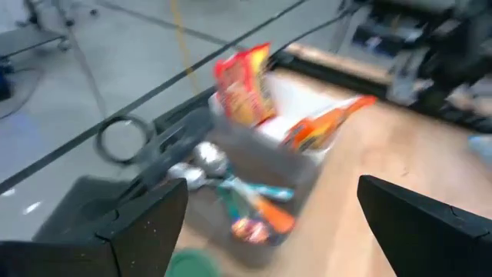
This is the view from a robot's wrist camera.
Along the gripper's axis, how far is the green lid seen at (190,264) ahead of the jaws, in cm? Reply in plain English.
The forward distance from the fingertips along the gripper's axis to the green lid seen at (190,264) is 12.2 cm.

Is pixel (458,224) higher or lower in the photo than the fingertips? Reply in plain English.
In the photo, pixel (458,224) appears lower than the fingertips.

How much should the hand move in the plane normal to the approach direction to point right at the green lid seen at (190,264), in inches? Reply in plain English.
To line the gripper up with the green lid seen at (190,264) in its own frame, it should move 3.0 in left and 6.9 in down.

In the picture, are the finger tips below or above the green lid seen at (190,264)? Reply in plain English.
In the picture, the finger tips are above the green lid seen at (190,264).

